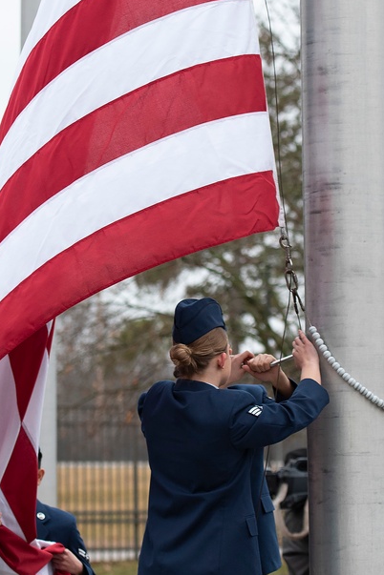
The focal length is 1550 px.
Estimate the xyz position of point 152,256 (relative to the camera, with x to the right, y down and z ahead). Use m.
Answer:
(-0.13, -0.10, 5.28)

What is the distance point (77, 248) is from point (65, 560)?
1.74 metres

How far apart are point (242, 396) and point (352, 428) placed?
1.58 feet

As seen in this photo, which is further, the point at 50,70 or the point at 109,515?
the point at 109,515

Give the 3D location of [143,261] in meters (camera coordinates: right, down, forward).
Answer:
(-0.16, -0.09, 5.28)

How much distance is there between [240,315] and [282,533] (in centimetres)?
855

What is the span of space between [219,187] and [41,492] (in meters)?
6.73

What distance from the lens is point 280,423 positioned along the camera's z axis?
504 cm

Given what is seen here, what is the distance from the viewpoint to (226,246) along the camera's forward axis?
2082 centimetres

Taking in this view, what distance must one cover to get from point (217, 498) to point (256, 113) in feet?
4.45

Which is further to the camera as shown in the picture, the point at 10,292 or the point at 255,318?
the point at 255,318

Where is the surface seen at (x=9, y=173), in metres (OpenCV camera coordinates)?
(-0.68, -0.43, 5.81)

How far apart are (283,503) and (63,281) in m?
5.47

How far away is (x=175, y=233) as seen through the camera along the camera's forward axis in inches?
209

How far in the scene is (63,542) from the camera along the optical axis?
6.79 metres

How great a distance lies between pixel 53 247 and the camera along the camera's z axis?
5.47 m

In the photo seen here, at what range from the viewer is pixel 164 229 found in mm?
5313

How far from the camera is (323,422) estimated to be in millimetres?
5451

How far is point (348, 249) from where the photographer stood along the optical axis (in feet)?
18.0

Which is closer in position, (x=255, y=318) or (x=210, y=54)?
(x=210, y=54)

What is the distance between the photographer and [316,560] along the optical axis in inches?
214
